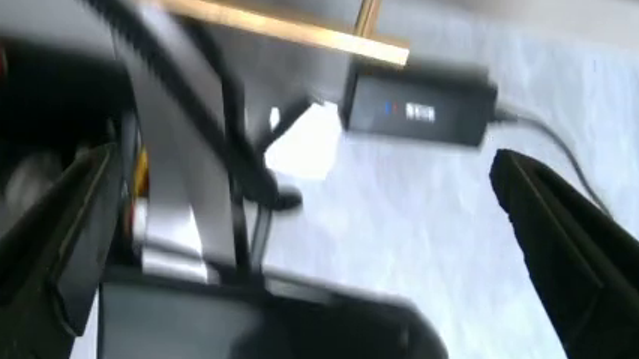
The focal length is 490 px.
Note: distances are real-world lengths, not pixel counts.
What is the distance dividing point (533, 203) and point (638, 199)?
897 millimetres

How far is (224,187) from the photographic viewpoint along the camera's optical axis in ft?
1.864

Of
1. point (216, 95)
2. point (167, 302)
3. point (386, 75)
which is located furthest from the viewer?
point (386, 75)

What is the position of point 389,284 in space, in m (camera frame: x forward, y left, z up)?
(0.977, -0.134, -0.206)

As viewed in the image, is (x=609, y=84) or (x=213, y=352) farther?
(x=609, y=84)

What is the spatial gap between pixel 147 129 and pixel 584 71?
62.6 cm

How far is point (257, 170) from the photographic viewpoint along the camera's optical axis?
0.556 meters

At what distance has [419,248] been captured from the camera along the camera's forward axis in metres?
0.916

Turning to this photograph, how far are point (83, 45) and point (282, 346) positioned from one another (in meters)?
0.352

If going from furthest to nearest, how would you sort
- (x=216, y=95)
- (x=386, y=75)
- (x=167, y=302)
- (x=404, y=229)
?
1. (x=404, y=229)
2. (x=386, y=75)
3. (x=216, y=95)
4. (x=167, y=302)

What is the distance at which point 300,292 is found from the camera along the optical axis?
32.6cm

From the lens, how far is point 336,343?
0.317 meters

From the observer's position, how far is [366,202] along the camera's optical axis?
85.4 centimetres

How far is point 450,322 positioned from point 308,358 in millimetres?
799

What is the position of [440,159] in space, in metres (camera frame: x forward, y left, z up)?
(0.781, -0.186, 0.030)

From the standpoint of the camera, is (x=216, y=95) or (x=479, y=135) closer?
(x=216, y=95)

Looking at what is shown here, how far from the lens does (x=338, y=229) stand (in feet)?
2.926

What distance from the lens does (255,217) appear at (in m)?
0.615

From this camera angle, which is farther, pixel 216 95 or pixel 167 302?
pixel 216 95

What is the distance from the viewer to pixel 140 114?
496mm

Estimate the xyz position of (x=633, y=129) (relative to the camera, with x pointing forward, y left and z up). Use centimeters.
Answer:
(79.8, -48.4, 7.7)

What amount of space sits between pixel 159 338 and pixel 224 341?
0.042 metres

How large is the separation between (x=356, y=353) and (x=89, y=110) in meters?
0.377
